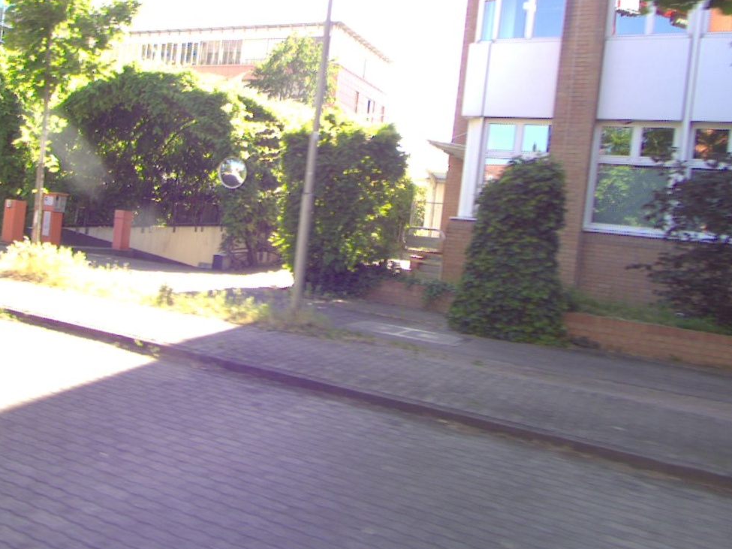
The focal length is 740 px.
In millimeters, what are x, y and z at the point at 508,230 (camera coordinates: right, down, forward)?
(1919, -595, 10833)

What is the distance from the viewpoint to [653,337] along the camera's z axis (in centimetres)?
1105

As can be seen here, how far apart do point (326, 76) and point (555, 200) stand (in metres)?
3.81

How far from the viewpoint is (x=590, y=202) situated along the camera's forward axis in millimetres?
16172

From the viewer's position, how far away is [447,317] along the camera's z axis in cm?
1332

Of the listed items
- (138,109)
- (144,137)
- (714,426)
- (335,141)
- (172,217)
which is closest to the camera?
(714,426)

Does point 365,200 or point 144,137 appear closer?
point 365,200

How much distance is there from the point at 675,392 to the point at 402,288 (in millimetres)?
6219

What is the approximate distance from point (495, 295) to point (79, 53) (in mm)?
7112

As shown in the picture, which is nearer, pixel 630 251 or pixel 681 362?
pixel 681 362

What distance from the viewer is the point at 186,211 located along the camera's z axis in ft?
95.2

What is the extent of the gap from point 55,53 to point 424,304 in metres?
7.44

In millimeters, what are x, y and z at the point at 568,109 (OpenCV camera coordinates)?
(3965, -3202, 15706)

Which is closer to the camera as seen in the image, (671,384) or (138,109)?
(671,384)

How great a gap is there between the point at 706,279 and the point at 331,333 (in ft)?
21.6

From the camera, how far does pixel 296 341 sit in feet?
26.6

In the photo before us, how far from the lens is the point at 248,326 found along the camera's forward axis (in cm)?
870

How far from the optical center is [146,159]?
25.3 meters

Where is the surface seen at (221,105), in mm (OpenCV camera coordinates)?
(-3870, -4358, 19373)

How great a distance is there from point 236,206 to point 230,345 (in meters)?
11.9

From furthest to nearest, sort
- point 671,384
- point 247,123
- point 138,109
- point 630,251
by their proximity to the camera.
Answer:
point 138,109 > point 247,123 > point 630,251 > point 671,384

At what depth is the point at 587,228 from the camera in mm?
16216

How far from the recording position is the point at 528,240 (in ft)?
35.4
